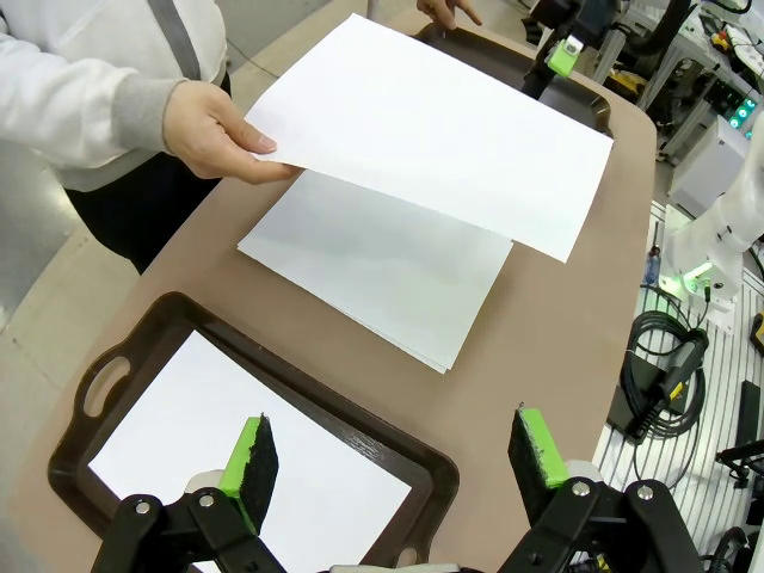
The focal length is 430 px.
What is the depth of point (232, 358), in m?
0.46
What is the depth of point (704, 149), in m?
1.58
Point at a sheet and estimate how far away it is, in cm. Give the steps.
Location: (407, 269)
Edge pixels: (275, 205), (479, 307)
Span in pixels = sqrt((479 - 275)^2 + (307 - 205)^2) = 228 px
Physical span ≈ 29.3 cm
Depth = focal length * physical span / span in pixels = 430 * 29.3 / 228 = 55.3 cm
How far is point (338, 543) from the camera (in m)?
0.39
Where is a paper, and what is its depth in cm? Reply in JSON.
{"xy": [380, 112], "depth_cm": 37.9}
